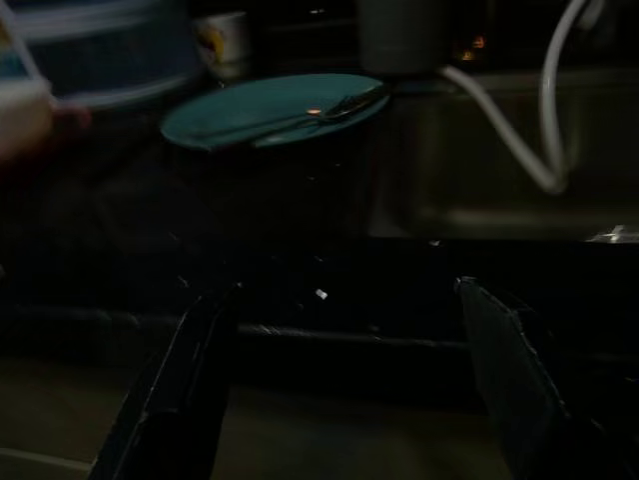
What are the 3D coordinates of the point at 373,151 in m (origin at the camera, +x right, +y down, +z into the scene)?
(0.046, -0.066, 0.332)

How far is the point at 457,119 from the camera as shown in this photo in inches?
20.70

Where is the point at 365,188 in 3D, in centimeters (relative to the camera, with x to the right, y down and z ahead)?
(3.4, -3.1, 28.8)

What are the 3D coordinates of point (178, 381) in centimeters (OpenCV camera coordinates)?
(-2.4, 2.6, 6.9)

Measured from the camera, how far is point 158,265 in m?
0.208

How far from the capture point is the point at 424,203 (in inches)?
22.72

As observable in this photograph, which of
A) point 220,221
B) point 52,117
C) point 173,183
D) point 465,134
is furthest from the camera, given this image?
point 465,134

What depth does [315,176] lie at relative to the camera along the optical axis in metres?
0.285

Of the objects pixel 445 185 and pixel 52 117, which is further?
pixel 445 185

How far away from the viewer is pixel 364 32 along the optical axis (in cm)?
50.7

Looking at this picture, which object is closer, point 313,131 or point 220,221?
point 220,221

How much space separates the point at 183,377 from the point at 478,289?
69mm

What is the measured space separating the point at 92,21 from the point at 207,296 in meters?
0.542

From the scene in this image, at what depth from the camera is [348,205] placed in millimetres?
253

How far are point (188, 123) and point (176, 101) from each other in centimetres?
16.1

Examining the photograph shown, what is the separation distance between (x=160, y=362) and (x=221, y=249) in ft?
0.469

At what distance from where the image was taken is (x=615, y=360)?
125 millimetres

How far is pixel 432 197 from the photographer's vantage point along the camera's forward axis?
1.897 feet

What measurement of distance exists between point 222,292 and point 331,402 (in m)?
0.088

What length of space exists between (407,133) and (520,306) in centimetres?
46.7

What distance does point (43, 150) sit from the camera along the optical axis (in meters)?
0.405

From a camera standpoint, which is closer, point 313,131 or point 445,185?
point 313,131

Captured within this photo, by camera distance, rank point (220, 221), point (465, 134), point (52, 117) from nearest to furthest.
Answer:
point (220, 221) → point (52, 117) → point (465, 134)
